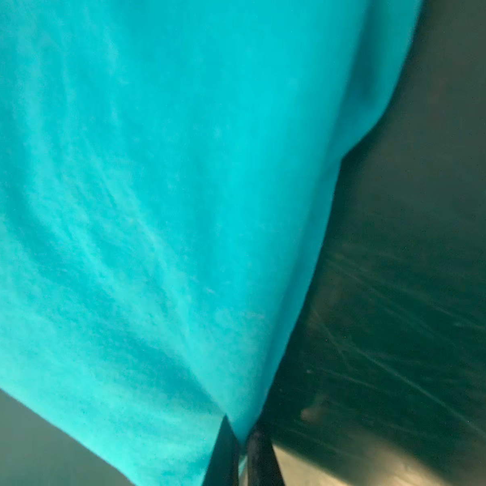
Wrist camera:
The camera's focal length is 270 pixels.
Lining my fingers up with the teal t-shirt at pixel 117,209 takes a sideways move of 3.6 cm left.
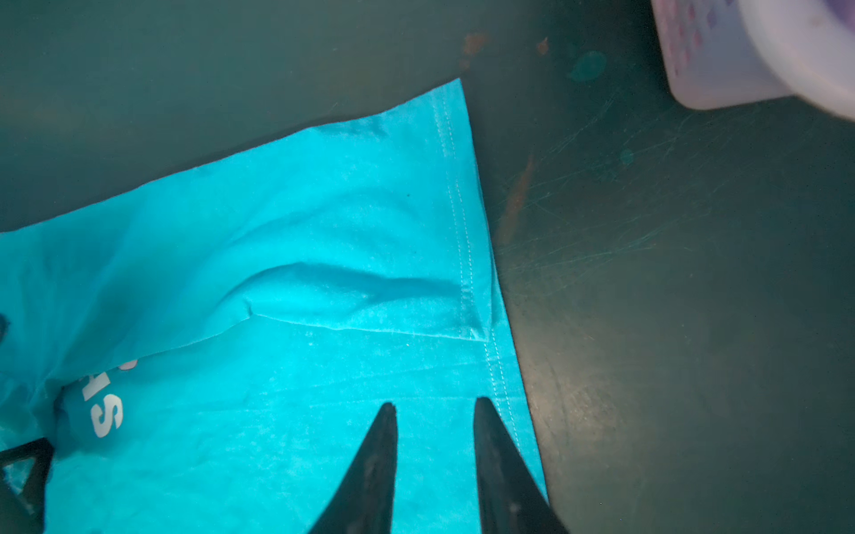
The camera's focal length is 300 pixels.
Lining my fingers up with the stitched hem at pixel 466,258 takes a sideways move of 2.6 cm right.
